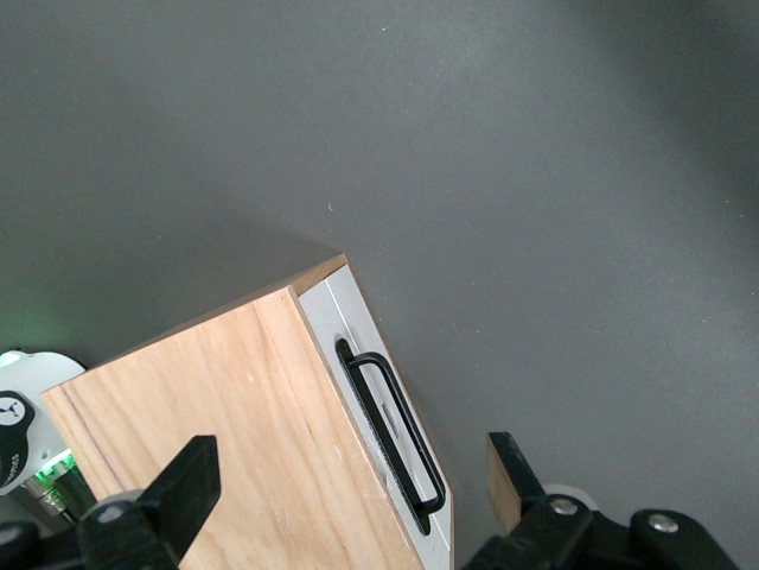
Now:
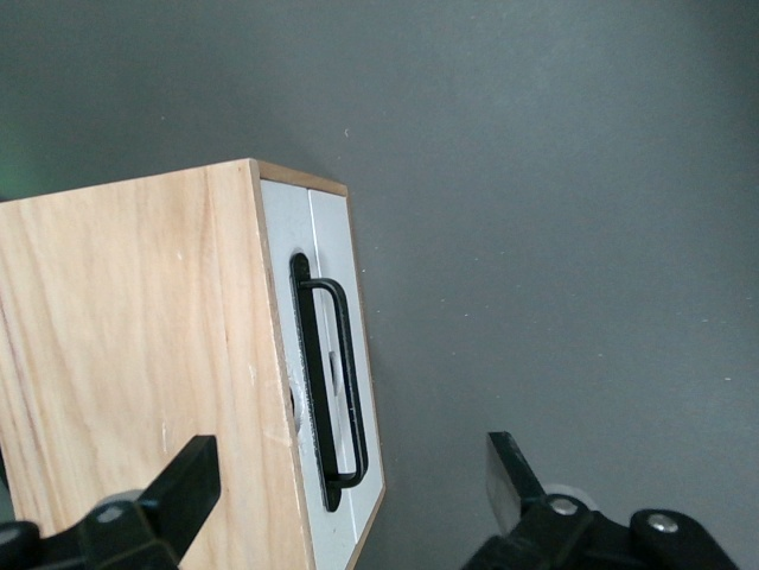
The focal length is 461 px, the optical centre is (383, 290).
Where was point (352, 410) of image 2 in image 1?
[419, 446]
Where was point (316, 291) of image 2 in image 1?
[362, 366]
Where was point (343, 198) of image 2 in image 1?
[346, 267]
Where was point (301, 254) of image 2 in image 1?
[341, 339]
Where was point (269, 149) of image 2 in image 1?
[266, 239]
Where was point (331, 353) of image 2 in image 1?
[383, 405]
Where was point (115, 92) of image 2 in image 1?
[109, 226]
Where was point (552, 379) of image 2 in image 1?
[564, 362]
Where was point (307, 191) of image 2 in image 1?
[325, 281]
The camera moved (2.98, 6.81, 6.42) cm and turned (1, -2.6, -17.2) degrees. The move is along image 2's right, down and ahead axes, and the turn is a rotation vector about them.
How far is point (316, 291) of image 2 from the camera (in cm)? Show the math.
Match in image 1: (362, 366)
Lens distortion: small
With the camera's turn undone = (362, 366) rotated by (-1, 2.6, 17.2) degrees = (360, 367)
Shift in y = 367 - 291 = 76 px
Pixels from centre = 367 - 290 = 77 px
Depth = (focal length × move down - pixels from centre × move ahead) / shift = (461 × 6.81 - 77 × 6.42) / 76 = (3139.41 - 494.34) / 76 = 2645.07 / 76 = 34.8 cm
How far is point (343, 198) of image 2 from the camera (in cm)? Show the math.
Match in image 1: (346, 267)
Lens distortion: small
With the camera's turn undone = (346, 267) rotated by (-1, 2.6, 17.2) degrees = (374, 268)
Shift in y = 268 - 198 = 70 px
Pixels from centre = 268 - 290 = -22 px
Depth = (focal length × move down - pixels from centre × move ahead) / shift = (461 × 6.81 - (-22) × 6.42) / 70 = (3139.41 - (-141.24)) / 70 = 3280.65 / 70 = 46.9 cm
